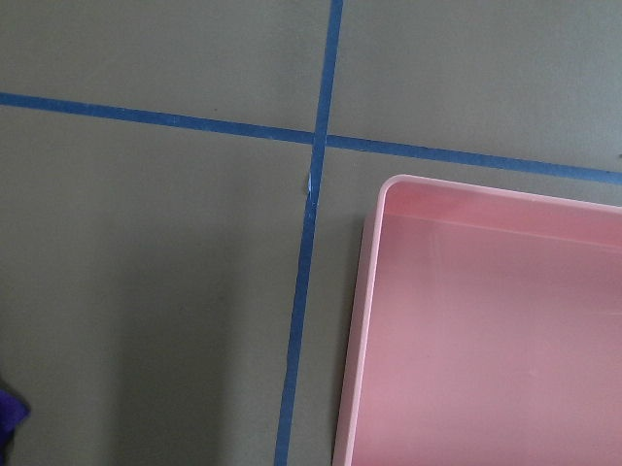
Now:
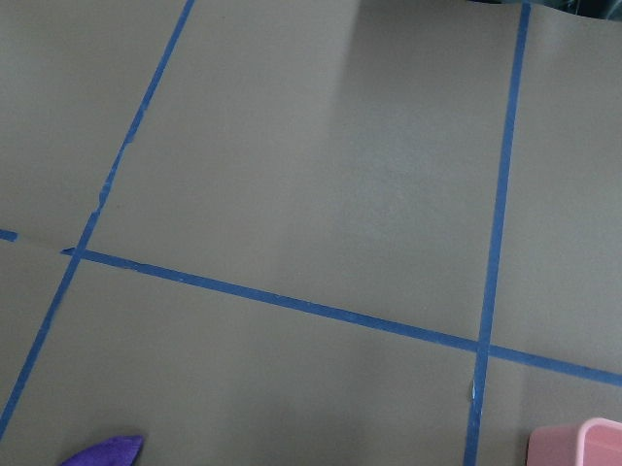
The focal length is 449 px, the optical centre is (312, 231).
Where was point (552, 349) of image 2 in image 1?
[390, 133]
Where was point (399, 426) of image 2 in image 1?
[234, 227]
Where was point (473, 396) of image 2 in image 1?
[309, 188]
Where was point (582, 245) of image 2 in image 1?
[427, 17]
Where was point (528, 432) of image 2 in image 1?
[363, 217]
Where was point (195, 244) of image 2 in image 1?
out of view
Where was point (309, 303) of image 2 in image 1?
[125, 109]
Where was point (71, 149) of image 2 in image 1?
out of view
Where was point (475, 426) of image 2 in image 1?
[311, 217]
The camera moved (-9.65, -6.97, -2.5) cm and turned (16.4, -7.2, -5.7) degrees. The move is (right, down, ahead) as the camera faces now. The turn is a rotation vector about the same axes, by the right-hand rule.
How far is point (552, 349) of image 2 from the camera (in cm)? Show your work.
Match in image 1: (390, 133)
Lens distortion: small
Corrected for the turn = (390, 133) rotated by (-16.4, 7.2, 5.7) degrees = (451, 273)
Shift in x = 451 − 552 = -101 px
Pixels from centre = 451 − 312 = 139 px
Depth = (focal length × move right − pixels from centre × move ahead) ÷ shift = (449 × (-9.65) − 139 × (-2.5)) ÷ (-101) = (-4332.85 − (-347.5)) ÷ (-101) = -3985.35 ÷ (-101) = 39.5 cm
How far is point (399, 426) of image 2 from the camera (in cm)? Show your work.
Match in image 1: (234, 227)
Lens distortion: small
Corrected for the turn = (234, 227) rotated by (-16.4, 7.2, 5.7) degrees = (284, 353)
Shift in x = 284 − 399 = -115 px
Pixels from centre = 284 − 312 = -28 px
Depth = (focal length × move right − pixels from centre × move ahead) ÷ shift = (449 × (-9.65) − (-28) × (-2.5)) ÷ (-115) = (-4332.85 − 70) ÷ (-115) = -4402.85 ÷ (-115) = 38.3 cm
